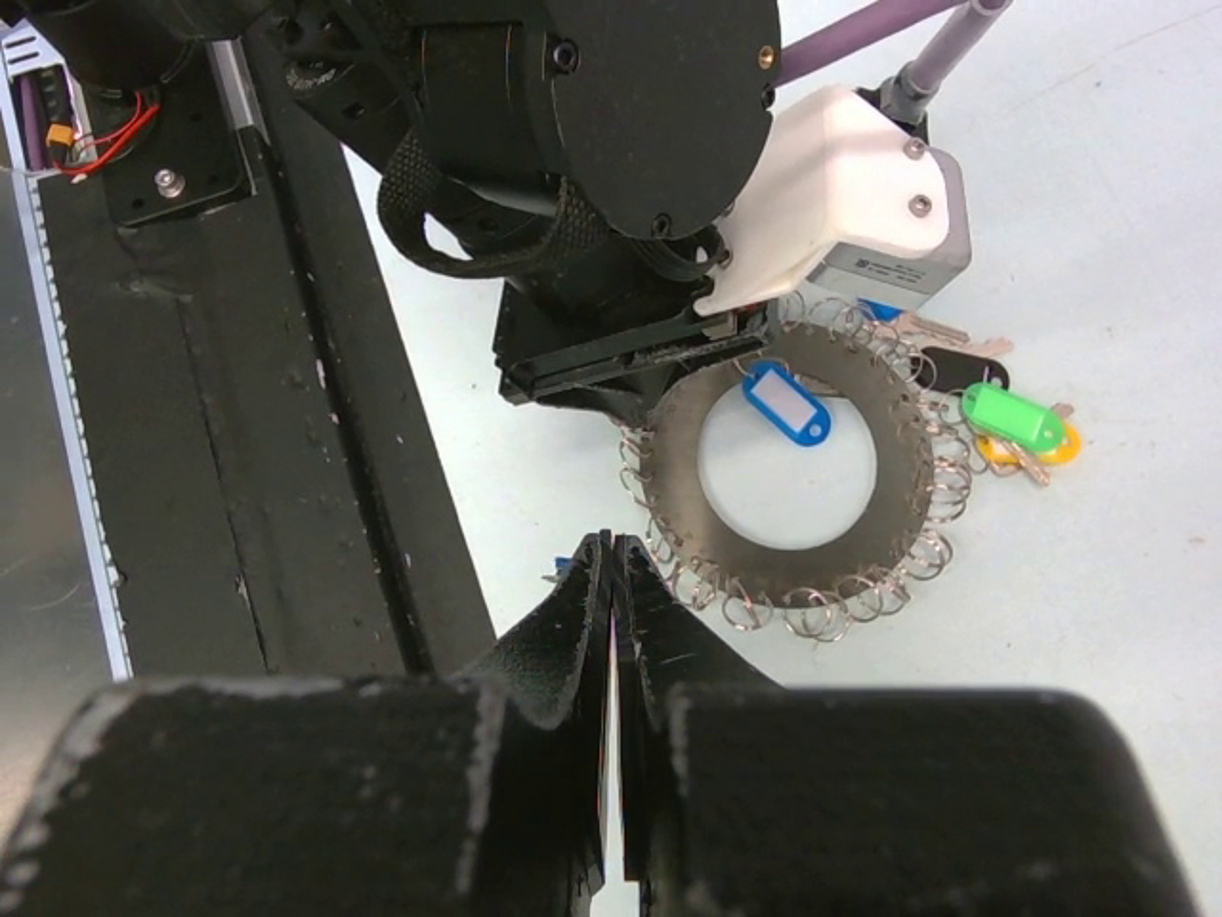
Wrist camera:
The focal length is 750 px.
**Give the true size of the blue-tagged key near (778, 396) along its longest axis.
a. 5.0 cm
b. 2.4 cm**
a. 5.0 cm

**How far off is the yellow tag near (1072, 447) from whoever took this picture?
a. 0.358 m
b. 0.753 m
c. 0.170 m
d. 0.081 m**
a. 0.358 m

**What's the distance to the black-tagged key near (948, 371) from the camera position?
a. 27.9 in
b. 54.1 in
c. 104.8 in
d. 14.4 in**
d. 14.4 in

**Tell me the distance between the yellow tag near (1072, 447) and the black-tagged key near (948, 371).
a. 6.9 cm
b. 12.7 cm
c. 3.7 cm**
a. 6.9 cm

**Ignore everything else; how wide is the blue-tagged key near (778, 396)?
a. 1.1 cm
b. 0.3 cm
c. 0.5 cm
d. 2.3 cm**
d. 2.3 cm

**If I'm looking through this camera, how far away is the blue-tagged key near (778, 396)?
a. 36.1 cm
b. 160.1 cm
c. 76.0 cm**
a. 36.1 cm

